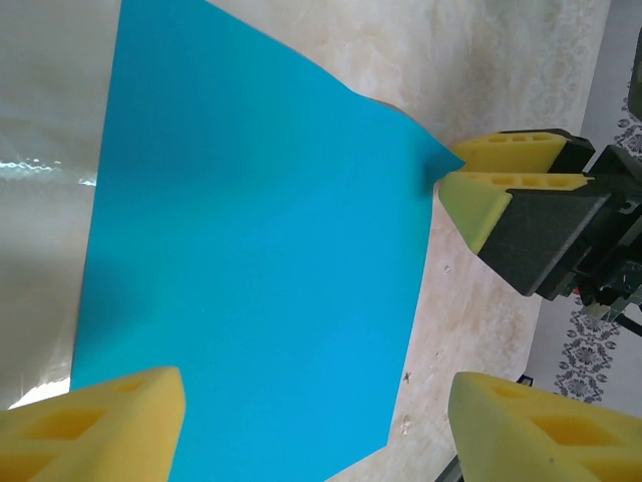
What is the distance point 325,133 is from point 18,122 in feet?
0.33

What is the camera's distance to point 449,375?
337 mm

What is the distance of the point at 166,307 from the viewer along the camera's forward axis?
11.6 cm

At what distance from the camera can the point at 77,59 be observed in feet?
0.28

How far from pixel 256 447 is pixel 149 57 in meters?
0.15

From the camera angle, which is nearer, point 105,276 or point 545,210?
point 105,276

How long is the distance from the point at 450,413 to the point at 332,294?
0.299 ft

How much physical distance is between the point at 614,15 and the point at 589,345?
535mm

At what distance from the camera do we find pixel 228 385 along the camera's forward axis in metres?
0.14

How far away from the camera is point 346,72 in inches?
6.11

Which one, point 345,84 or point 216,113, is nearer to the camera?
point 216,113

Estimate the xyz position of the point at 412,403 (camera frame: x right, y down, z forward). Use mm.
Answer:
(71, 115, 285)

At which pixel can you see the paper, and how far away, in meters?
(251, 250), 0.137 meters

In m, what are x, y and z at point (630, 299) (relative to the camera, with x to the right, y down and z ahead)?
(0.144, 0.025, 0.178)

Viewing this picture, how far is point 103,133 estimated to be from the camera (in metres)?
0.09

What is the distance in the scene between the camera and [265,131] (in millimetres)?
130

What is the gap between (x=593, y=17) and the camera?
1.601ft

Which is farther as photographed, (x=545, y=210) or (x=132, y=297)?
(x=545, y=210)
